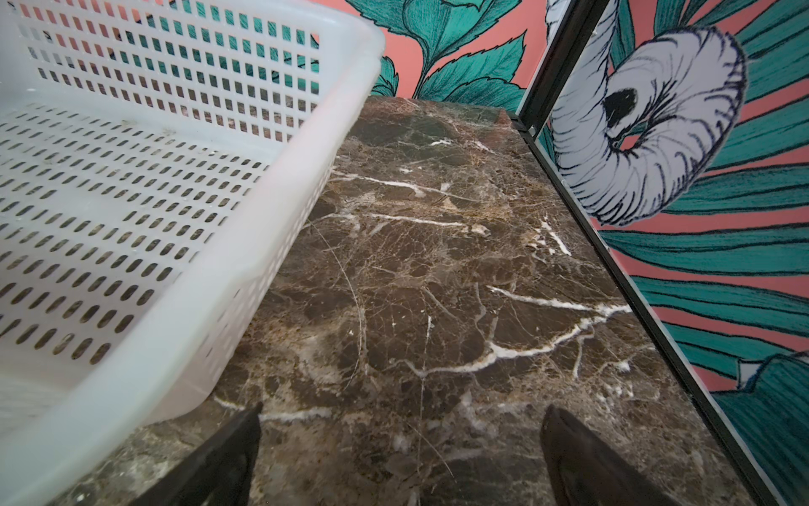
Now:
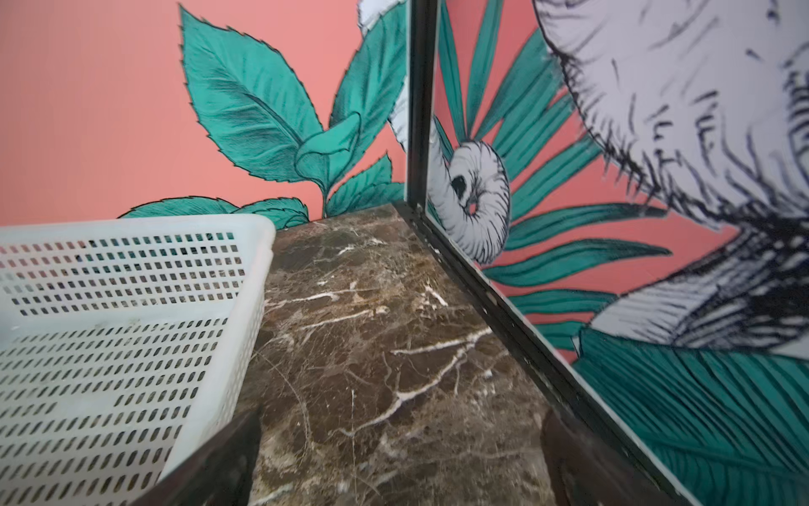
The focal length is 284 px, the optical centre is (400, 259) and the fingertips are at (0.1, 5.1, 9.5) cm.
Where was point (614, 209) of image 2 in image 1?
out of view
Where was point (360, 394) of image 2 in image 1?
[440, 326]
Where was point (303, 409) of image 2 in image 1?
[360, 316]
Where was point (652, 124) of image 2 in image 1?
out of view
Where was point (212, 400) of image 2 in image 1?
[250, 256]
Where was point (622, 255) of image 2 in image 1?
out of view
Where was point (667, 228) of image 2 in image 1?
out of view
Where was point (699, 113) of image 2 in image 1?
out of view
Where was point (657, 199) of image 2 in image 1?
out of view
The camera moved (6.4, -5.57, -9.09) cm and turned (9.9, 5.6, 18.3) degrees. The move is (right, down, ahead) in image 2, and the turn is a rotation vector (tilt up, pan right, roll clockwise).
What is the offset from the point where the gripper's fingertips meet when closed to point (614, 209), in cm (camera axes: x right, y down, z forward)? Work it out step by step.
In image 1: out of view, so can't triangulate
Estimated depth ≈ 25.4 cm
Right of the camera ≈ 19.2 cm
Down from the camera ≈ -4.3 cm
From the fingertips = (right, down, depth) - fingertips = (19.2, -4.3, 25.4) - (0.1, 5.1, 9.5) = (19.1, -9.4, 15.9) cm
If I closed now, would that point be between the fingertips? no
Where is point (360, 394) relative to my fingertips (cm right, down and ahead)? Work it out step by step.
In image 1: (440, 326)
Lens distortion: small
With the camera's turn undone = (440, 326) rotated by (-9.9, -5.6, -18.3) degrees = (441, 366)
Disparity in x = 441 - 360 = 81 px
Pixels from centre = 441 - 400 = 41 px
Depth = (focal length · move right - pixels from centre · move ahead) / disparity = (284 · 6.4 - 41 · (-9.09)) / 81 = (1817.6 - (-372.69)) / 81 = 2190.29 / 81 = 27.0 cm
Right of the camera ≈ -3.8 cm
Down from the camera ≈ 11.9 cm
From the fingertips = (right, down, depth) - fingertips = (-3.8, 11.9, 27.0) - (0.1, 5.1, 9.5) = (-3.9, 6.8, 17.5) cm
If I closed now, would that point be between the fingertips? no
